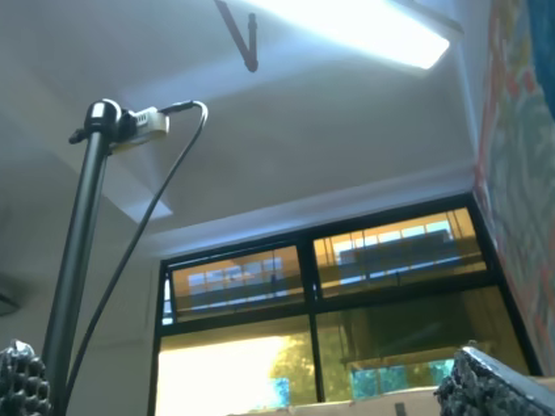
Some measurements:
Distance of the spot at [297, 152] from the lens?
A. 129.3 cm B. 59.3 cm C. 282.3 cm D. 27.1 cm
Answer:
C. 282.3 cm
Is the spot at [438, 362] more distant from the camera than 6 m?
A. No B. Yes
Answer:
A. No
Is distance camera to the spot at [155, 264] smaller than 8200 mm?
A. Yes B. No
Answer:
A. Yes
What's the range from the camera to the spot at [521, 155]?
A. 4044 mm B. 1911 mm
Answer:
B. 1911 mm
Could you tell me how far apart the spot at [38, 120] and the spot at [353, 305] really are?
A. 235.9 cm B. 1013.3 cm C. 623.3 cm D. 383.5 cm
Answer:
A. 235.9 cm
